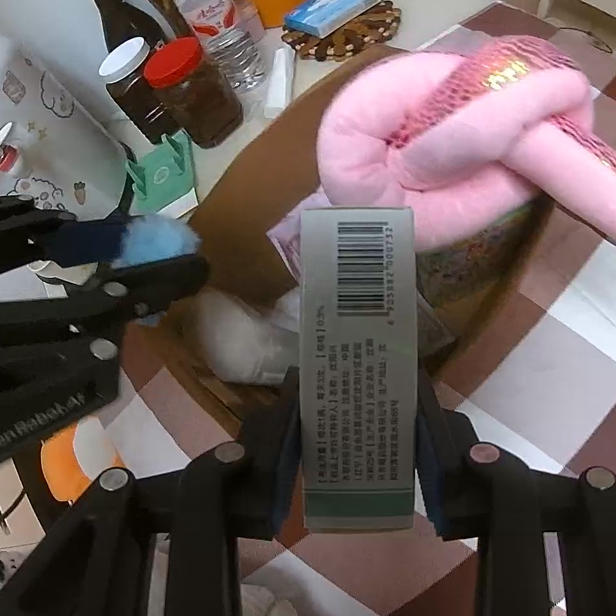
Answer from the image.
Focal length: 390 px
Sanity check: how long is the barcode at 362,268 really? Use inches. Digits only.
1.0
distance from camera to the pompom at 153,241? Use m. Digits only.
0.163
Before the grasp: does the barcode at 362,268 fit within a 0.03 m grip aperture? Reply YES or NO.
YES
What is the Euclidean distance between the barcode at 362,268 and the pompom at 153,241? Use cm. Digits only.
11.1
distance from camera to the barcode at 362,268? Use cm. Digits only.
10.9
